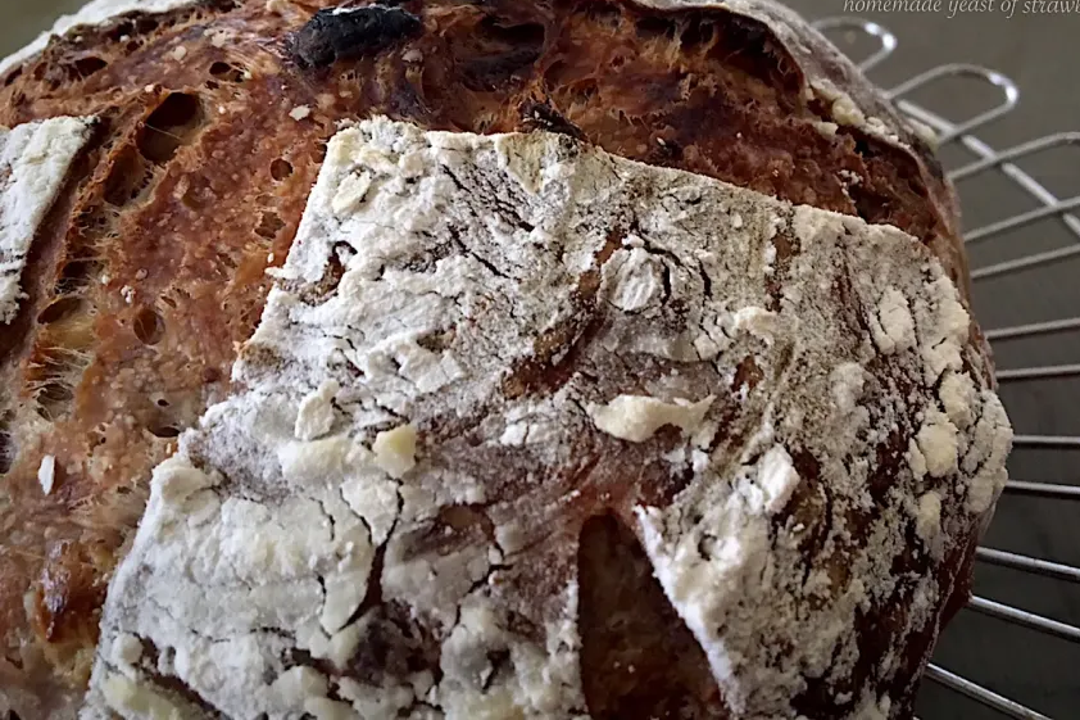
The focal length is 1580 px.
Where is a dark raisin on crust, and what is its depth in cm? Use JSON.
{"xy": [350, 34], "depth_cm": 20.1}
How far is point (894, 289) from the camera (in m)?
0.196
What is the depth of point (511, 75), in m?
0.205
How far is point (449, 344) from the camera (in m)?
0.178
